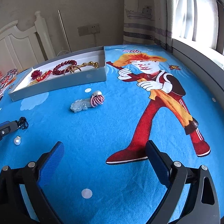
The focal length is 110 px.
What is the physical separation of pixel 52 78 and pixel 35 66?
0.23 meters

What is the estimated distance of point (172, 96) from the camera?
167 mm

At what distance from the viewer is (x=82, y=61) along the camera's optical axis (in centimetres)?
29.4

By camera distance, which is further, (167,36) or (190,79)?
(167,36)

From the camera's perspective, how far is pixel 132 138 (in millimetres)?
127

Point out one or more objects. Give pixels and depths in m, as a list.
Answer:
- loose pearl (17, 140): 0.123 m

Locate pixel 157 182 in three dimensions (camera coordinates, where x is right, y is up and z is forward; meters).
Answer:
(0.051, -0.076, 0.089)

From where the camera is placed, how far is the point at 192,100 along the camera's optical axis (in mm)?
157

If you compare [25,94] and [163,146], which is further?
[25,94]

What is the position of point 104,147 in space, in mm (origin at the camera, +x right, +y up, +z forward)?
(-9, -43, 123)

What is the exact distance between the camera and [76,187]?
3.62 inches

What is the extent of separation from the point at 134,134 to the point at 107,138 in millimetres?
35

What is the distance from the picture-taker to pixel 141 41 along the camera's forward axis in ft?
1.59

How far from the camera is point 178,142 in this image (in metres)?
0.12

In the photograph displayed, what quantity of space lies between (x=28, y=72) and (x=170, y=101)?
1.446 feet

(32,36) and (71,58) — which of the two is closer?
(71,58)

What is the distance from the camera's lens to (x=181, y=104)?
15.4 cm

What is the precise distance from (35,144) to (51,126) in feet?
0.13
